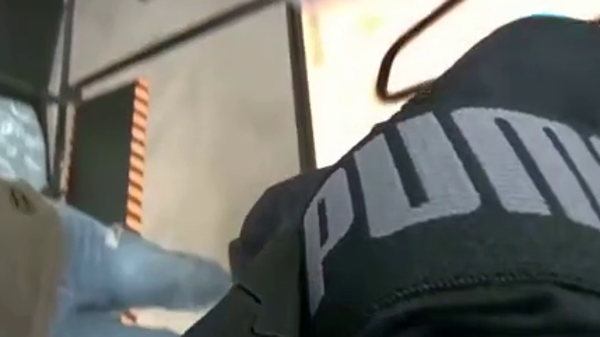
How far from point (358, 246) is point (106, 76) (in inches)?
85.66

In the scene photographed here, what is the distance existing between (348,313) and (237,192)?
146.2 centimetres

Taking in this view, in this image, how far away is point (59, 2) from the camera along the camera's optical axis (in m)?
2.293

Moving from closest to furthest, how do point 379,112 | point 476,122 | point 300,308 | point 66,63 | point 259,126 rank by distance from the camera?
point 300,308 → point 476,122 → point 379,112 → point 259,126 → point 66,63

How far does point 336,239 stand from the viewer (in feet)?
0.281

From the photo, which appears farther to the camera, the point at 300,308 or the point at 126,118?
the point at 126,118

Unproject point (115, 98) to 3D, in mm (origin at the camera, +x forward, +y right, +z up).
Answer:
(1940, -810, 307)

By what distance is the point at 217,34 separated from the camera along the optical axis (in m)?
1.759

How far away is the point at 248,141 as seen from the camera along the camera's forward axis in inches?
60.97

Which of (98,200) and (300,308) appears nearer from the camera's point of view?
(300,308)

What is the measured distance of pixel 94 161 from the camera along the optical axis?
1.897m

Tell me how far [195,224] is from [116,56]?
957mm

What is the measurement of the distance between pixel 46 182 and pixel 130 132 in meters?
0.496

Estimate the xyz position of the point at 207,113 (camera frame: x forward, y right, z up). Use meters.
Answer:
(1.677, -0.346, 0.204)

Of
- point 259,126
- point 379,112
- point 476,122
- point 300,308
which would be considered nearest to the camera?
point 300,308

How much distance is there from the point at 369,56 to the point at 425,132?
43.6cm

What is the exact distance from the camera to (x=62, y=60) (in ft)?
7.265

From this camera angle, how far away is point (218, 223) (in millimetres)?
1524

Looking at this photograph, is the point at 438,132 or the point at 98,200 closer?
the point at 438,132

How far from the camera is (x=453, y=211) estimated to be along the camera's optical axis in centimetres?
7.7

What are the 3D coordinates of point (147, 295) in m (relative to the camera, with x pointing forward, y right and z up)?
(0.771, -0.266, -0.221)

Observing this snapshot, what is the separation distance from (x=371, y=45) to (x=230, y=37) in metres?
1.313

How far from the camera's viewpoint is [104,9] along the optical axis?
2162mm
